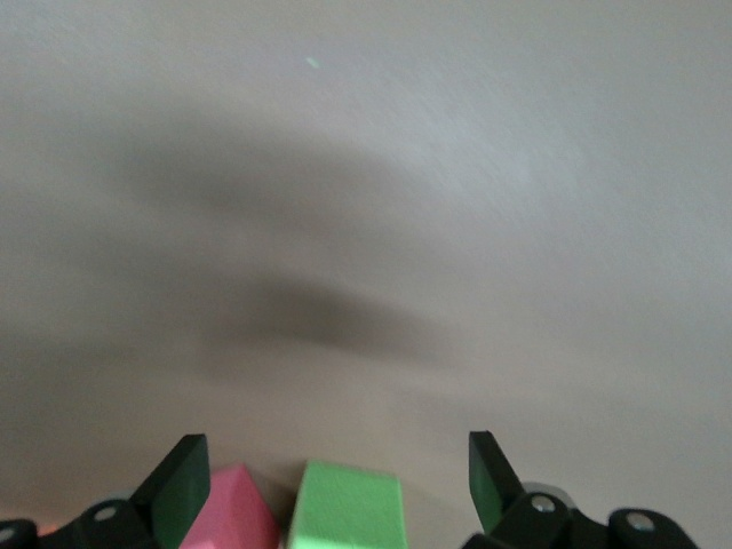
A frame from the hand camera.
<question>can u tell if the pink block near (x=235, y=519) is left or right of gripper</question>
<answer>left</answer>
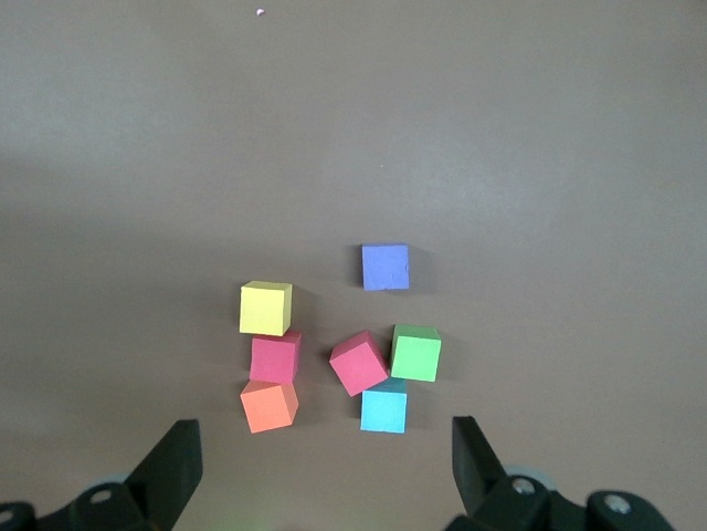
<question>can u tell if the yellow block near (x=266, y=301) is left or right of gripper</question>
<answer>left</answer>
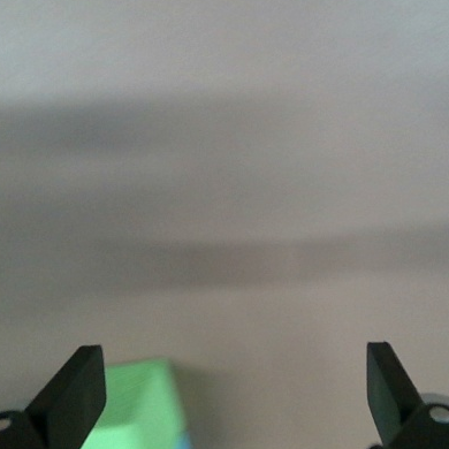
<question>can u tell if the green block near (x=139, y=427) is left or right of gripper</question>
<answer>left</answer>
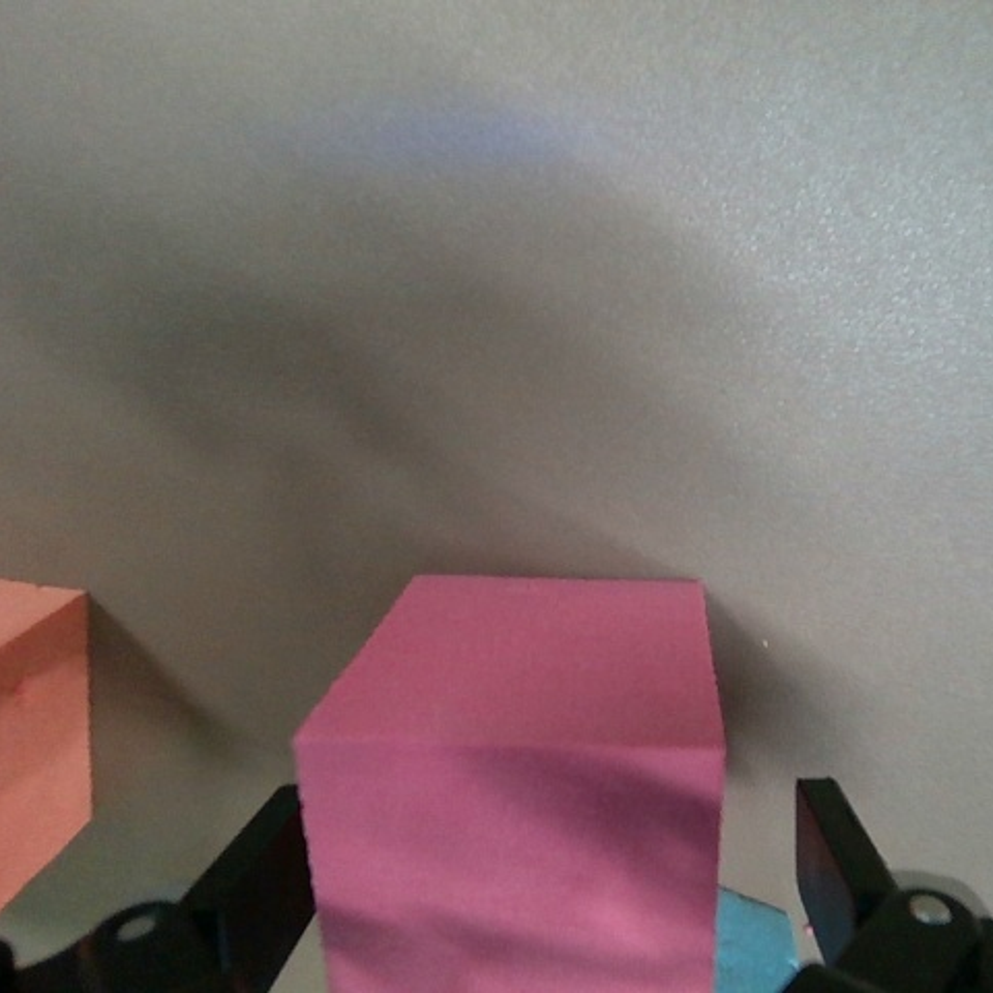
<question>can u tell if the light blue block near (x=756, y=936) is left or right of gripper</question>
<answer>right</answer>
